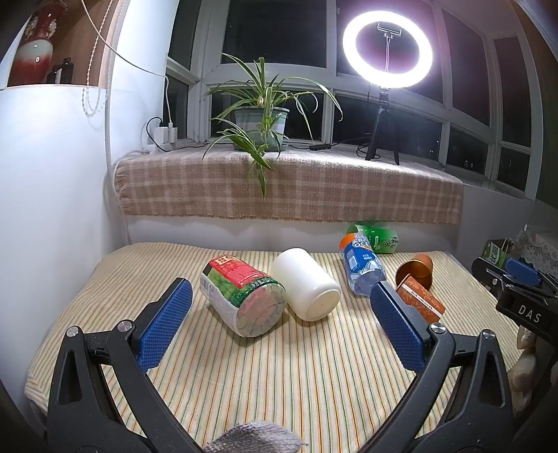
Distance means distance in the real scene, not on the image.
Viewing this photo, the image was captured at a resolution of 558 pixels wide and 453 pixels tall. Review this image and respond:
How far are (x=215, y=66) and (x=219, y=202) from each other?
36.99 inches

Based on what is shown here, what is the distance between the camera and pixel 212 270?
26.5 cm

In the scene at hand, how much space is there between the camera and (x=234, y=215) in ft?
1.46

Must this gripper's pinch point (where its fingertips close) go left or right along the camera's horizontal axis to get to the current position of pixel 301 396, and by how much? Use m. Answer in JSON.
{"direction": "right", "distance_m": 0.023}

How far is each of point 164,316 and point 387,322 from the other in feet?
0.33

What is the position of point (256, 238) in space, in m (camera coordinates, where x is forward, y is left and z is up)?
(0.476, 0.052, -0.039)

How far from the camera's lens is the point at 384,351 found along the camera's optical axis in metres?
0.22

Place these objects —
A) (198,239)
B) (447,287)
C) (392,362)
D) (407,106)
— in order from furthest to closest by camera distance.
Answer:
1. (407,106)
2. (198,239)
3. (447,287)
4. (392,362)

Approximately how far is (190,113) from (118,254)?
868mm

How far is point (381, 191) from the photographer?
17.20 inches

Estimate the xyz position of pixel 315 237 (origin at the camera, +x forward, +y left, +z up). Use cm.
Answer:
(47.8, -8.0, -3.7)

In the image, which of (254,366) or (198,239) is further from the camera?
(198,239)

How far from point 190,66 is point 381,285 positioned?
124.3 cm

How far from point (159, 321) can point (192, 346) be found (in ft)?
0.65

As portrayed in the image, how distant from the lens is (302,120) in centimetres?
108.7

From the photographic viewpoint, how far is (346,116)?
106.5cm

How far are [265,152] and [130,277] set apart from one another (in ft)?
1.23

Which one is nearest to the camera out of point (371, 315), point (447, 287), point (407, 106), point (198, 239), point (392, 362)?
point (392, 362)

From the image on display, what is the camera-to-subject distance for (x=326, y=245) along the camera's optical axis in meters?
0.49

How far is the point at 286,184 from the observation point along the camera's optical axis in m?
0.43

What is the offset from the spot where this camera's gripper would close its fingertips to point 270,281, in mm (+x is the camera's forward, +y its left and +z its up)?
(107, 10, -34)

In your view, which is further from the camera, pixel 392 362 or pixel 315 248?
pixel 315 248

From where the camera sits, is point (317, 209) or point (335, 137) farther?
point (335, 137)

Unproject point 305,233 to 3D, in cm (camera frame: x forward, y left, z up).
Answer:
(47.4, -5.8, -2.8)

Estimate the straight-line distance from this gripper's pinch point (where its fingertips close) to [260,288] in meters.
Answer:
0.10

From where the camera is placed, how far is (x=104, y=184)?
0.39 m

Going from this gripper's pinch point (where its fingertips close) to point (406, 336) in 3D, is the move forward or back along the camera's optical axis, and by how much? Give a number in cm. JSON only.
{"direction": "back", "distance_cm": 6.5}
